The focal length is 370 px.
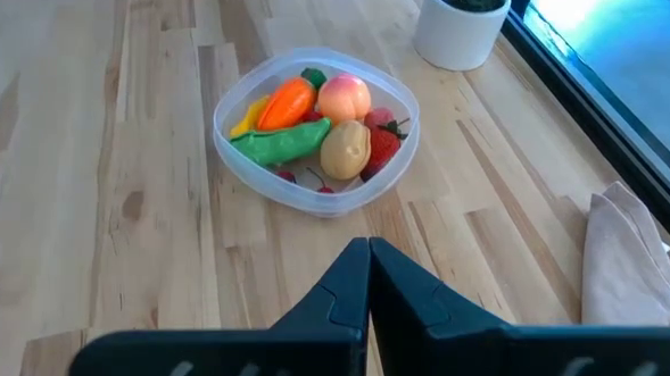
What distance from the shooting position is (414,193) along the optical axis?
1.187ft

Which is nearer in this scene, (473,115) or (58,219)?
(58,219)

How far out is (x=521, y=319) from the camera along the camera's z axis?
298 mm

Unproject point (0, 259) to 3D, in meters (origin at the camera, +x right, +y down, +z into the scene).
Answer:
(-0.266, 0.057, 0.290)

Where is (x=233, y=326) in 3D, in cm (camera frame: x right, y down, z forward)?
(-7.6, 10.4, 27.5)

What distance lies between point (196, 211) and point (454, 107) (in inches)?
12.35

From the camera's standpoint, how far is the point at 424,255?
1.064 ft

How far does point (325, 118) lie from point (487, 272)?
201mm

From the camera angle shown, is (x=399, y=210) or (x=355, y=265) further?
(x=399, y=210)

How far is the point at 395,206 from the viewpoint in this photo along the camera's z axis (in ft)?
1.151

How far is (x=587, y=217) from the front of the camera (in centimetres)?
36.3

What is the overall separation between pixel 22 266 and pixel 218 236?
152mm

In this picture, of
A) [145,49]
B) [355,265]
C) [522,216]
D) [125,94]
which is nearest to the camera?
[355,265]

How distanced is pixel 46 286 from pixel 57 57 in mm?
297

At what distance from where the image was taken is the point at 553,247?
341mm

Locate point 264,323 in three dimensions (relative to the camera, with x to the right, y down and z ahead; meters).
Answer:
(-0.054, 0.103, 0.279)

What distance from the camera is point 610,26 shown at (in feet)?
5.671

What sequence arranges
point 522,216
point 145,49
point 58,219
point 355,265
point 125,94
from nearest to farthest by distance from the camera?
point 355,265 < point 58,219 < point 522,216 < point 125,94 < point 145,49

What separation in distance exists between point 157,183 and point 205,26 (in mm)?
257

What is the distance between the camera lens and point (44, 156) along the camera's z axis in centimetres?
35.0

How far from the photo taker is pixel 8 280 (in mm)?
281

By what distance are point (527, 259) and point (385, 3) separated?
43.0 cm

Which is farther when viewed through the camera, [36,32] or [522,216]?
[36,32]
